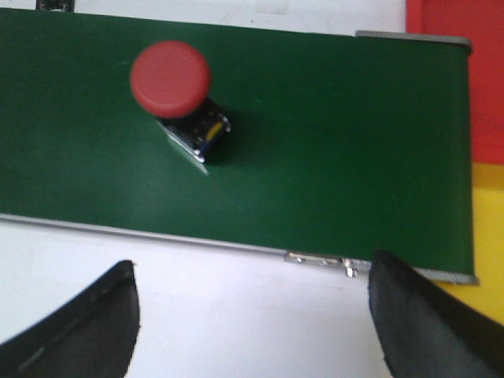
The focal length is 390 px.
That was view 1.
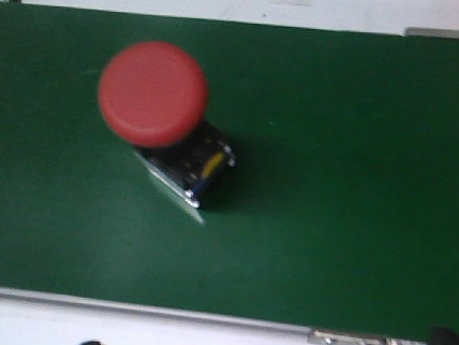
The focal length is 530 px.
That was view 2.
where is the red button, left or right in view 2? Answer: Left
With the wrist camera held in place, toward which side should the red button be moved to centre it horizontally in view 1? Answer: Right
